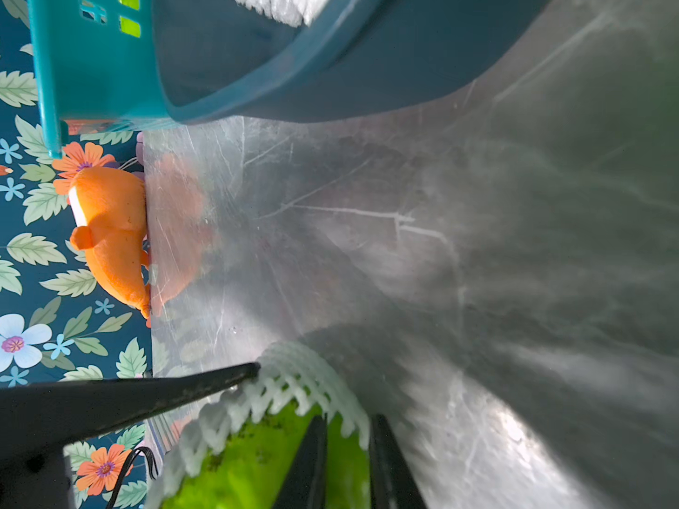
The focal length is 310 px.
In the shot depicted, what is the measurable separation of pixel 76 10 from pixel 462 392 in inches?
7.87

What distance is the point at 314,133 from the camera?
167 mm

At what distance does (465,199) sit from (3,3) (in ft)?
2.304

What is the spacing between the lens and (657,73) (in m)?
0.071

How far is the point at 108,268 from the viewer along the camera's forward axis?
1.553 ft

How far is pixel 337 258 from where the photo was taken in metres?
0.159

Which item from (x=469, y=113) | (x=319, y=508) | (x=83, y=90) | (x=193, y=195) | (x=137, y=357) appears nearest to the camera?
(x=319, y=508)

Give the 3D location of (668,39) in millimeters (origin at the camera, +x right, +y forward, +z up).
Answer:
(74, 70, 45)

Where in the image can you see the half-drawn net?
(292, 384)

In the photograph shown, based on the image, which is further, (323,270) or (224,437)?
(323,270)

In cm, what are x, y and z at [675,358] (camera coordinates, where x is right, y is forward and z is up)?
(7.7, 7.2, -2.2)

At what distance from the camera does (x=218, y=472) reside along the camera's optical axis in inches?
4.02

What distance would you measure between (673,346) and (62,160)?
0.711 m

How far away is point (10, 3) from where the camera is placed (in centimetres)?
45.1

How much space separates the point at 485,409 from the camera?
0.348 feet

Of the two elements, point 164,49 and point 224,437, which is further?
point 164,49

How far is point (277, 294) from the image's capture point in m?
0.208
